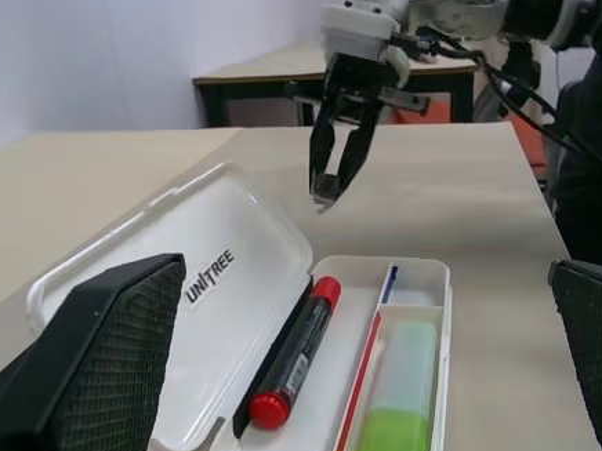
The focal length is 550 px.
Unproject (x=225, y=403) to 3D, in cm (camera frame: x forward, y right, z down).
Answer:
(24.4, -3.4, 8.0)

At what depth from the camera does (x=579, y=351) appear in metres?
0.089

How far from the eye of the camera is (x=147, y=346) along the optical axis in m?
0.084

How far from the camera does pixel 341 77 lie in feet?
1.255

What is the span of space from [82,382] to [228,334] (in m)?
0.211

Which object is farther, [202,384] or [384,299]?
[384,299]

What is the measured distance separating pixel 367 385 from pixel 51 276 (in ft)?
0.500

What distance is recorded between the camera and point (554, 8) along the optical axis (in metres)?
0.360

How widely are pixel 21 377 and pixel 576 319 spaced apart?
0.084 m

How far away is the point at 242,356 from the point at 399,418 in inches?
3.36

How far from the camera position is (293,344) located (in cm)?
27.8

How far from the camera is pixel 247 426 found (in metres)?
0.247

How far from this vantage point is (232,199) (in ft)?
1.075

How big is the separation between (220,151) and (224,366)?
508 millimetres

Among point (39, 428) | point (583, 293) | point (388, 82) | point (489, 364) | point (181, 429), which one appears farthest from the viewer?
point (388, 82)

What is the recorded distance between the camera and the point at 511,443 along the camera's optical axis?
8.93 inches

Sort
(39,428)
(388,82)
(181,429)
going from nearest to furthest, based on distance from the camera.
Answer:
(39,428), (181,429), (388,82)

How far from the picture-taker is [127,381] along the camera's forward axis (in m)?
0.076

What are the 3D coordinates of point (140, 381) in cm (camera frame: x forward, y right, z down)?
(8.1, -2.4, 2.3)

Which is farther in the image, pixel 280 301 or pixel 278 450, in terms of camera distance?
pixel 280 301

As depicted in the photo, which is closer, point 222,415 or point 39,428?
point 39,428

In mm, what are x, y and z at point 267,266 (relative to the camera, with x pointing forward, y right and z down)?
(323, -20, 25)

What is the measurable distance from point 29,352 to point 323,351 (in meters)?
0.242
